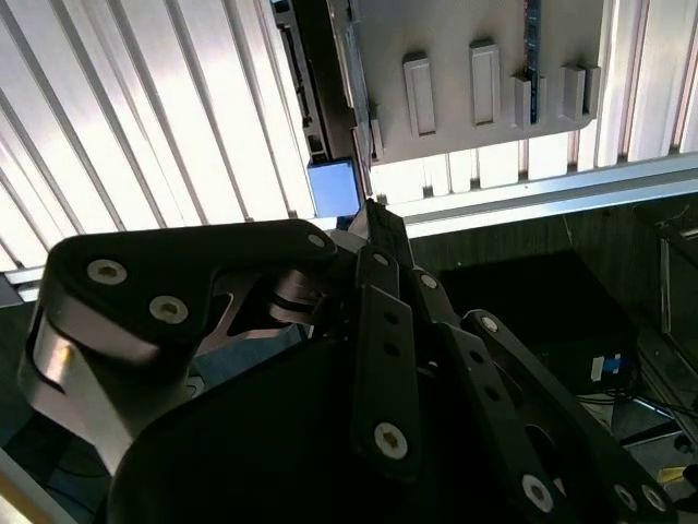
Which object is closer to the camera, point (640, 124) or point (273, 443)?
point (273, 443)

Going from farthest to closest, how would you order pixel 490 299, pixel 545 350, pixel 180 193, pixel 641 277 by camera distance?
pixel 641 277
pixel 490 299
pixel 545 350
pixel 180 193

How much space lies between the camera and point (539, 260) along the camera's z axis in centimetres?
136.3

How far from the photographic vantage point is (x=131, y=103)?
334 mm

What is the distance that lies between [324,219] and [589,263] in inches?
50.73

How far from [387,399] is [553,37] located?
0.32m

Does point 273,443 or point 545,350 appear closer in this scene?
point 273,443

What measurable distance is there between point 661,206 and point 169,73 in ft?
4.68

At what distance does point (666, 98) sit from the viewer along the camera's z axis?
0.32 metres

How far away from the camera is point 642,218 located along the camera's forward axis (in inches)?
49.36

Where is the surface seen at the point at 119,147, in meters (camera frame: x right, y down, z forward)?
(-0.188, -0.092, 0.354)

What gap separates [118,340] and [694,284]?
5.503ft

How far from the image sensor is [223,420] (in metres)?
0.06

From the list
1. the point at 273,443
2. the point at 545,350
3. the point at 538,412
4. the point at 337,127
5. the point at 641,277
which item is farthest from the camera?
the point at 641,277

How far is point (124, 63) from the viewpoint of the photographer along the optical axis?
1.047 ft

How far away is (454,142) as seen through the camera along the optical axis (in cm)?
33.5

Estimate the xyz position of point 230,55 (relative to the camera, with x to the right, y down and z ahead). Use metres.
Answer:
(-0.086, -0.150, 0.314)

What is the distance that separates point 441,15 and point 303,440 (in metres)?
0.30

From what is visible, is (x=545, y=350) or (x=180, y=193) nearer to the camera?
(x=180, y=193)

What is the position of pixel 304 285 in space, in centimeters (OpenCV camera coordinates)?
(-1.1, 0.7, 11.0)

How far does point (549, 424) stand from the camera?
0.324 ft

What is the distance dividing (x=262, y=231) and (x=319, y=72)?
0.10 meters

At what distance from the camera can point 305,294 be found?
0.11 metres
